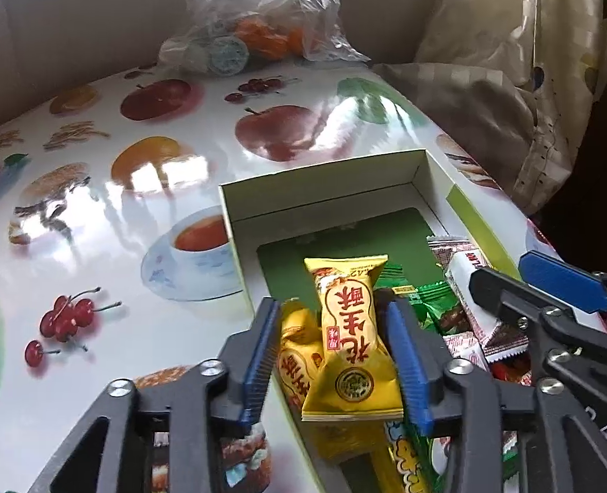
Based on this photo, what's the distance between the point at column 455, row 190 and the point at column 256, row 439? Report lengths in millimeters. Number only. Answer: 192
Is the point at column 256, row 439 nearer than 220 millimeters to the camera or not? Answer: yes
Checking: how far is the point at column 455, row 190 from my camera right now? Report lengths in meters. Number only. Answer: 0.193
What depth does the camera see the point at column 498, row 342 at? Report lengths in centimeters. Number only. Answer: 12.9
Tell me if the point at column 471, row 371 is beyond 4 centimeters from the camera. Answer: yes
